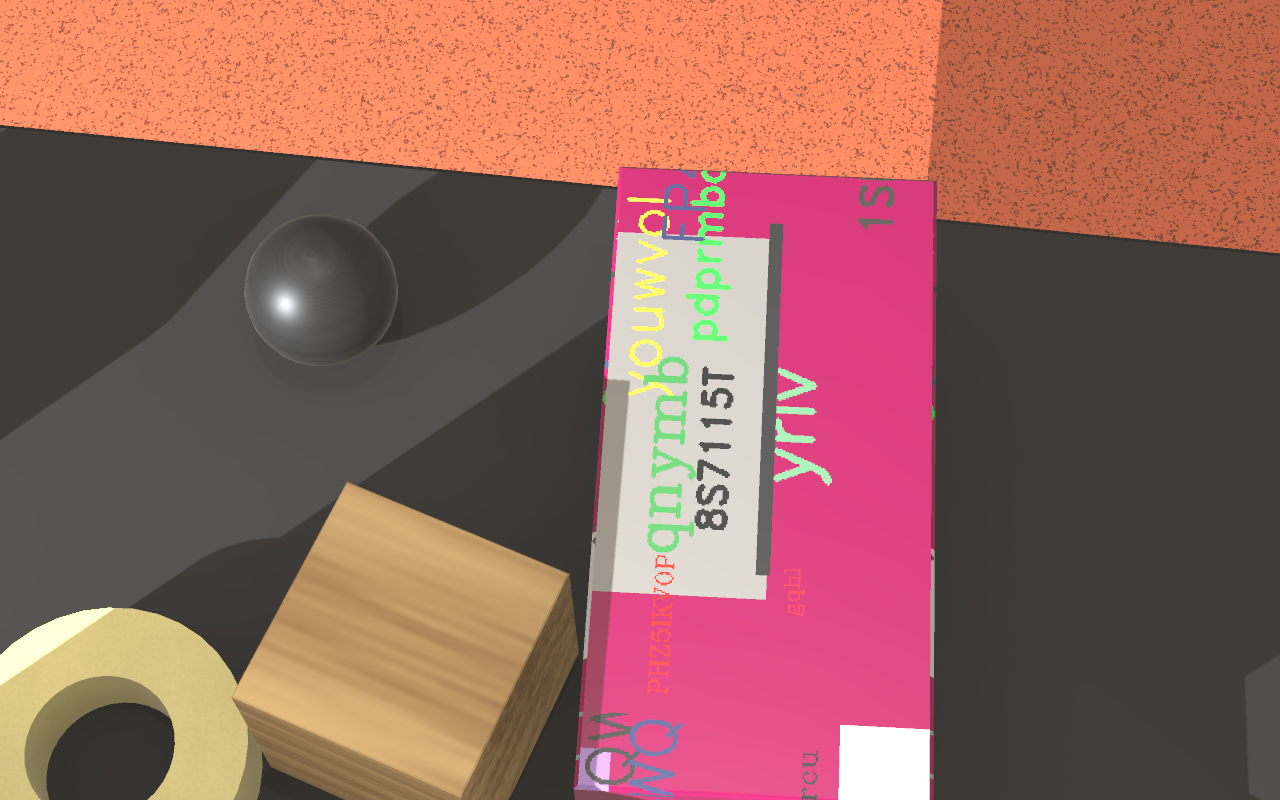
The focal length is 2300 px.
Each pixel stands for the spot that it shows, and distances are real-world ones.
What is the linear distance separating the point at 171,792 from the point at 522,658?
0.084 m

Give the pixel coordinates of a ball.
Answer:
(321, 290)

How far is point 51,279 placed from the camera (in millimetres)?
559

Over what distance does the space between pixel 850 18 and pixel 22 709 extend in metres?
1.150

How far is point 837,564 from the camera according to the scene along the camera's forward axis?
445 mm

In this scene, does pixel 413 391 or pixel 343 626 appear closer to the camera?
pixel 343 626

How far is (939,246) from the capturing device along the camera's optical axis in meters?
0.560

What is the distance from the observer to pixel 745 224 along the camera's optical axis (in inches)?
18.78

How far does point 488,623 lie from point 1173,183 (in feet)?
3.678

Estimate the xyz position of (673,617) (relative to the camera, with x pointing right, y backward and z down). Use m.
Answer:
(0.006, -0.441, 0.042)

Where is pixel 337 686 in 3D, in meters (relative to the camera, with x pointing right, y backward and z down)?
(-0.061, -0.461, 0.057)

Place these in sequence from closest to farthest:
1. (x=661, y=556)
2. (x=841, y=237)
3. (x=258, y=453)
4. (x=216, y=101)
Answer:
(x=661, y=556) < (x=841, y=237) < (x=258, y=453) < (x=216, y=101)

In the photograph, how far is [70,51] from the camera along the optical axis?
155.9 cm

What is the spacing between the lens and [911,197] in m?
0.479

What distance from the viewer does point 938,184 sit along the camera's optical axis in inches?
59.31

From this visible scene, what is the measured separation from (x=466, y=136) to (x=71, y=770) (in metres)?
1.051

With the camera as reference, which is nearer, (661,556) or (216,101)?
(661,556)

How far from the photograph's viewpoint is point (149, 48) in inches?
61.40
